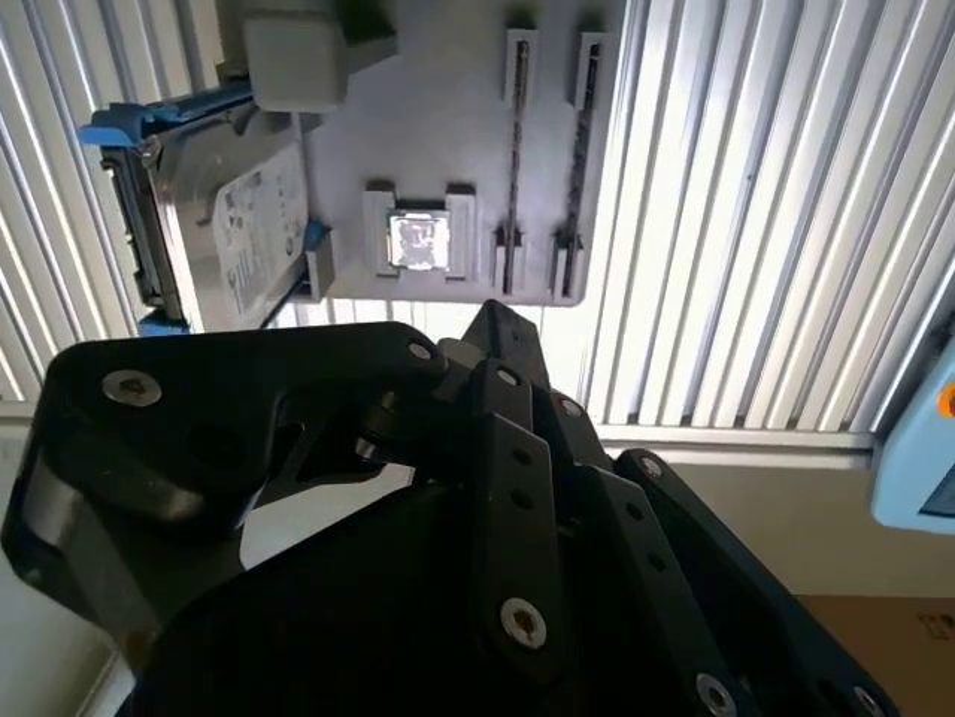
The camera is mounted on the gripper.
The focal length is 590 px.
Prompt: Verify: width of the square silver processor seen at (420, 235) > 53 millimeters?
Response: Nope

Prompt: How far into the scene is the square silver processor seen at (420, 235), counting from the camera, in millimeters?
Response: 344

